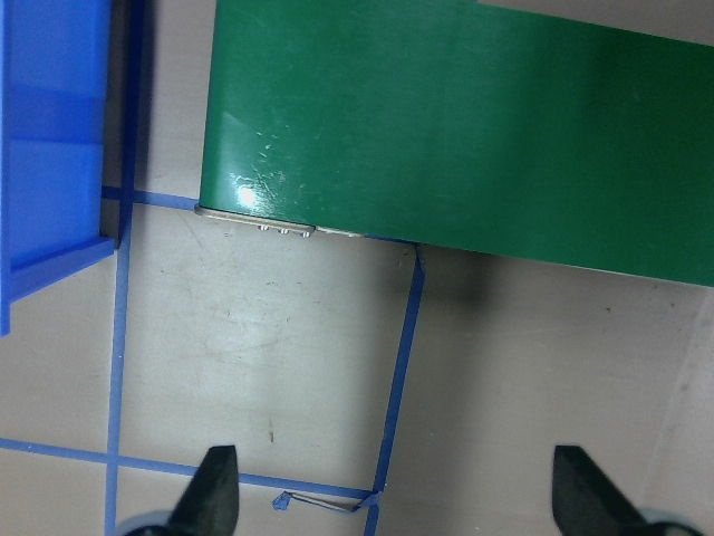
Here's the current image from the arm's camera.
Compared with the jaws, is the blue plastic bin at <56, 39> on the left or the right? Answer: Going by the photo, left.
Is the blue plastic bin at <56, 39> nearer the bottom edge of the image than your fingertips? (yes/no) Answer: No.
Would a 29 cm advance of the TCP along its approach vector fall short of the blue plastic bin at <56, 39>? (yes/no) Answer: no
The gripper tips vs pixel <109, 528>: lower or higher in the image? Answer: The gripper tips are higher in the image.
